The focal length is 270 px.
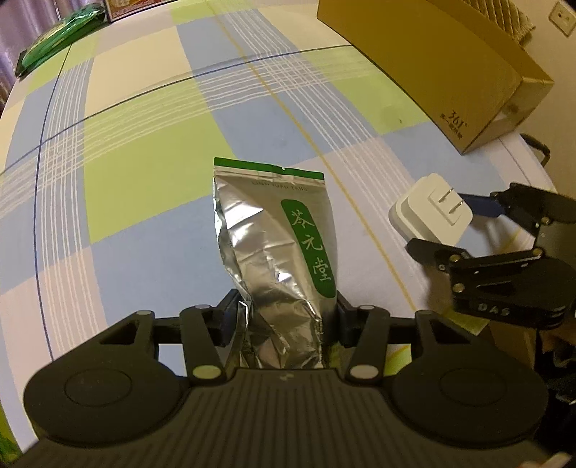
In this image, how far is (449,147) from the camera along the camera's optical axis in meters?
0.262

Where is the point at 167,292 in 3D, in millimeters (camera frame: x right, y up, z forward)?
(-85, -45, 176)

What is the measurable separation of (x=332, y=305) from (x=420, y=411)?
0.080 metres

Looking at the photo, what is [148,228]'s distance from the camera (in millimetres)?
194

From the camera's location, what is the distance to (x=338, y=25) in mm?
322

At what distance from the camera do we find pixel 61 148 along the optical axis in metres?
0.215

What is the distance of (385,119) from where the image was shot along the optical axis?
266mm

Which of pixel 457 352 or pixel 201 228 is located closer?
pixel 457 352

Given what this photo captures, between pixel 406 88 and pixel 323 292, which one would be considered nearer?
pixel 323 292

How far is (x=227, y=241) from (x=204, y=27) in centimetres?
38.5

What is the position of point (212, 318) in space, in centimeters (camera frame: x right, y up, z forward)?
(-2.9, -3.5, 9.9)

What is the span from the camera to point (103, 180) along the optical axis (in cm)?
20.6

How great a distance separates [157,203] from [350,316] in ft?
0.570

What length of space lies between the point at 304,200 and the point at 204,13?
432 mm

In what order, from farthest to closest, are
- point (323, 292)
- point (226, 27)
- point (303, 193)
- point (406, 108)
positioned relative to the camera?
point (226, 27)
point (406, 108)
point (303, 193)
point (323, 292)

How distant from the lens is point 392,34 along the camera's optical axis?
249mm

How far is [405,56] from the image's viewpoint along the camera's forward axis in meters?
0.256

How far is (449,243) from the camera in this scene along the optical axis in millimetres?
180

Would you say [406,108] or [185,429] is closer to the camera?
[185,429]

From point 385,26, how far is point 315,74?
4.74 inches

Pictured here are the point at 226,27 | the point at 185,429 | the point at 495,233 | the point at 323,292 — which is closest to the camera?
the point at 185,429

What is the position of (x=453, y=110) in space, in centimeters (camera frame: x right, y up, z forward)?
(19.0, 13.5, 23.7)

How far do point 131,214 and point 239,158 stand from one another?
0.104 metres
